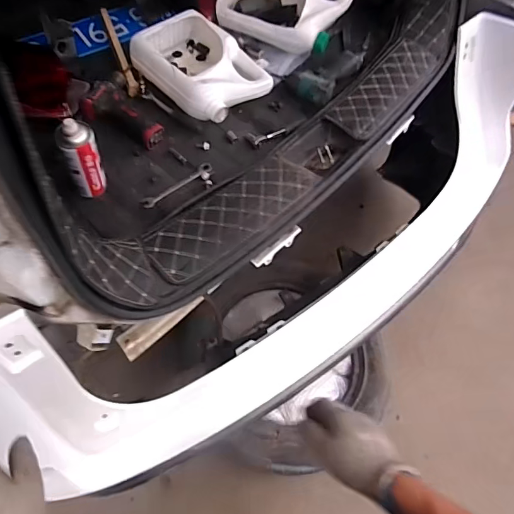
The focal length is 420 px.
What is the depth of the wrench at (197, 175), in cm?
86.0
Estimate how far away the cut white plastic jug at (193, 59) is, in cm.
98.8
